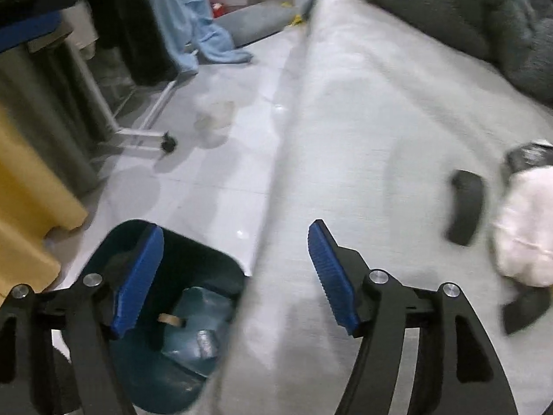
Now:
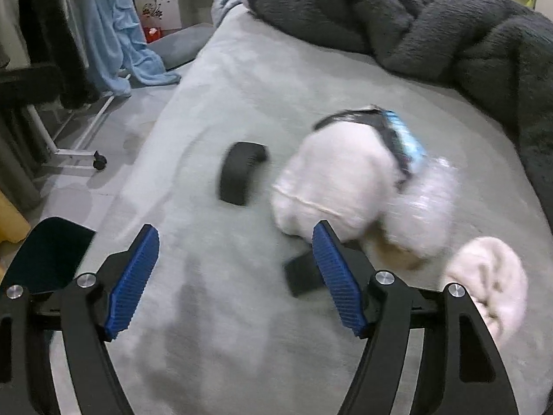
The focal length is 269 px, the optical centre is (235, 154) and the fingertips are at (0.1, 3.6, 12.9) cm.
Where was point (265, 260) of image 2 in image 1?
[490, 304]
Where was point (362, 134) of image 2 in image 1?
out of view
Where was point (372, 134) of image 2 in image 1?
out of view
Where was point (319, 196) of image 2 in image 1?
out of view
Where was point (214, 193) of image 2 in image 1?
[439, 230]
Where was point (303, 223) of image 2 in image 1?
[536, 270]
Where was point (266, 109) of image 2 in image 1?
[446, 123]
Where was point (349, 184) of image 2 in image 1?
out of view
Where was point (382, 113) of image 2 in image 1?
out of view
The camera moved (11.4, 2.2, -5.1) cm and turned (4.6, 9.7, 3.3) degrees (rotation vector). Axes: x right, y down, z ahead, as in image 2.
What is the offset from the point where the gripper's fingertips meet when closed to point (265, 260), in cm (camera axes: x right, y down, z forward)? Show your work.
In image 1: (490, 304)
Lens distortion: too large to triangulate
Depth ≈ 14.4 cm
Right of the camera ≈ 1.7 cm
Down from the camera ≈ 6.1 cm
From the fingertips = (right, down, depth) - fingertips = (1.7, 6.1, 14.4) - (0.1, 3.6, 12.9) = (1.6, 2.5, 1.5) cm
Between the fingers? no
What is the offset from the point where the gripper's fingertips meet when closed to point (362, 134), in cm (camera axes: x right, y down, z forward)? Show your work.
In image 1: out of view, so can't triangulate
Depth ≈ 12.6 cm
Right of the camera ≈ 6.5 cm
Down from the camera ≈ -1.0 cm
From the fingertips = (right, down, depth) - fingertips = (6.5, -1.0, 12.6) - (0.1, 3.6, 12.9) = (6.4, -4.6, -0.3) cm
Between the fingers? no
